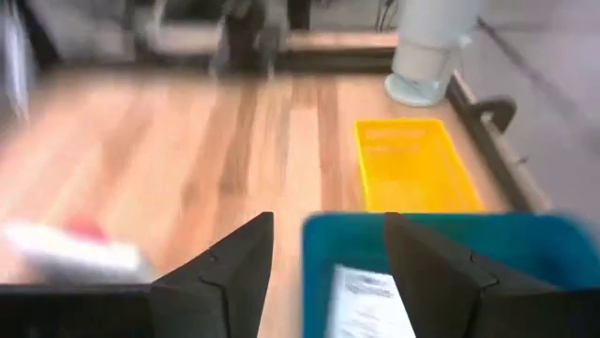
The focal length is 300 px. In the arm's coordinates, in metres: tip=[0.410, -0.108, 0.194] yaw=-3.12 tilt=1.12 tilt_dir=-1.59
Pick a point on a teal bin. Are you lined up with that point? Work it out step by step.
Teal bin: pixel (542, 244)
Going straight down, the gripper lands: below the picture
Gap right in the picture ≈ 0.242 m
Gap up in the picture ≈ 0.092 m
Picture right, in the arm's axes = (cos(yaw), sin(yaw)) = (cos(-3.12), sin(-3.12)) = (-1.000, -0.022)
Picture up, in the arm's axes = (-sin(yaw), cos(yaw)) = (0.022, -1.000)
Move = gap right × picture right + gap up × picture up = 0.242 × (-1.000, -0.022) + 0.092 × (0.022, -1.000) = (-0.240, -0.097) m
Goal = tip + move = (0.410, -0.108) + (-0.240, -0.097) = (0.170, -0.205) m
Distance to move = √((-0.240)² + (-0.097)²) = 0.259 m
Lined up (within 0.02 m)? 0.259 ≥ 0.02, so no
